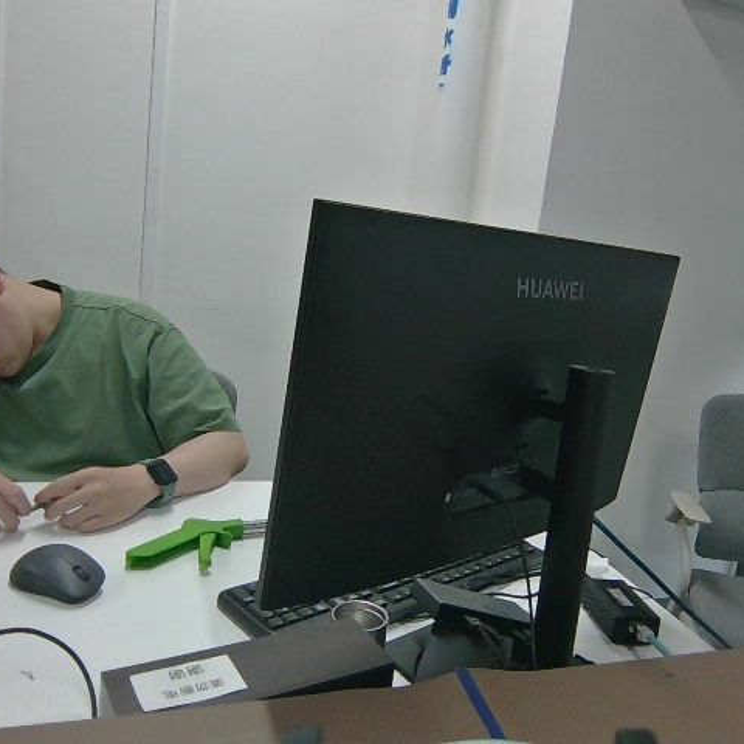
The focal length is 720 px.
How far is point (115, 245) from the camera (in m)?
2.156
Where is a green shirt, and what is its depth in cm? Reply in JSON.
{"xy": [117, 388], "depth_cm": 118.9}
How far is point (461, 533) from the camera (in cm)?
67.5
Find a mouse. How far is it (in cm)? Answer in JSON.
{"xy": [58, 572], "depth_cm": 77.9}
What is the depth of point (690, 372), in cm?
214.2
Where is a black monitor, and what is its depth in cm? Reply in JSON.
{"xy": [437, 332], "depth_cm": 58.1}
